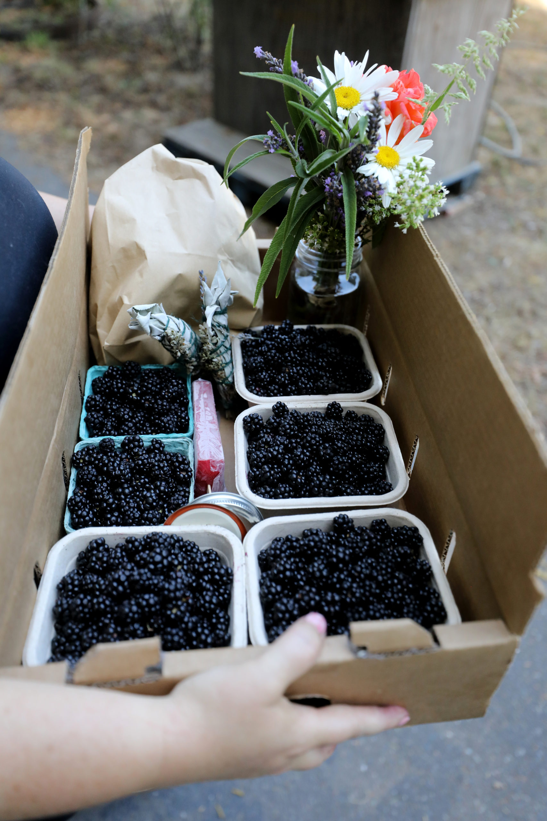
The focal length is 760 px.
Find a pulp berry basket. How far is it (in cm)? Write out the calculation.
Position in the image: (111, 538)
Edges: (36, 595), (244, 559)
Apparent span = √((244 − 36)² + (595 − 559)²) = 211 px
Physical span ≈ 14.5 cm
Distance = focal length × physical span / apparent span = 760 × 14.5 / 211 = 52.2 cm
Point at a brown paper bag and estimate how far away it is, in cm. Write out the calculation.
Position in the image: (165, 250)
Edges: (116, 362), (201, 160)
Apparent span = √((201 − 116)² + (362 − 160)²) = 219 px
Physical span ≈ 18.9 cm
Distance = focal length × physical span / apparent span = 760 × 18.9 / 219 = 65.6 cm
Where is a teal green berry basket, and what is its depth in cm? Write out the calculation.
Position in the image: (169, 447)
Edges: (69, 484), (192, 443)
Apparent span = √((192 − 69)² + (484 − 443)²) = 130 px
Physical span ≈ 10.5 cm
Distance = focal length × physical span / apparent span = 760 × 10.5 / 130 = 61.4 cm
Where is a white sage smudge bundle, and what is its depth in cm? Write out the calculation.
Position in the image: (217, 334)
Edges: (219, 262), (227, 410)
Apparent span = √((227 − 219)² + (410 − 262)²) = 148 px
Physical span ≈ 12.5 cm
Distance = focal length × physical span / apparent span = 760 × 12.5 / 148 = 64.2 cm
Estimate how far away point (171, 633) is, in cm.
48.0
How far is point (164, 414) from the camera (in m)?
0.635
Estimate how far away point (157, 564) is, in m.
0.511
